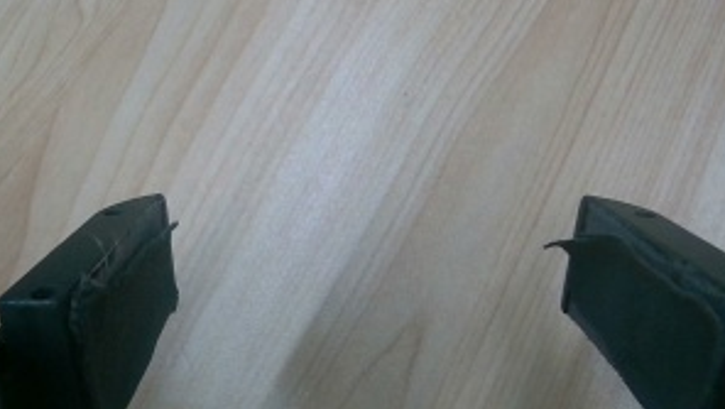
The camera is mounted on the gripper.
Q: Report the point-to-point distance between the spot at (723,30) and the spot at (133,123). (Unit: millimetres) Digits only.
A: 160
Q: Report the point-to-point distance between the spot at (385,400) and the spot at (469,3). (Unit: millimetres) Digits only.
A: 109
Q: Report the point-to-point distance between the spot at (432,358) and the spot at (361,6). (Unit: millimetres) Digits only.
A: 104
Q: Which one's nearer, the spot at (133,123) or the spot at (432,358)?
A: spot at (432,358)
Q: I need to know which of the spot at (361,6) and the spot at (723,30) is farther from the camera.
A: spot at (361,6)
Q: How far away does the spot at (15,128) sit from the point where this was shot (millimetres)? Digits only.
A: 170
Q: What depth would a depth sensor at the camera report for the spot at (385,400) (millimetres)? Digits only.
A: 114
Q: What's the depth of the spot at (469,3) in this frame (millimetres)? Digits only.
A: 154
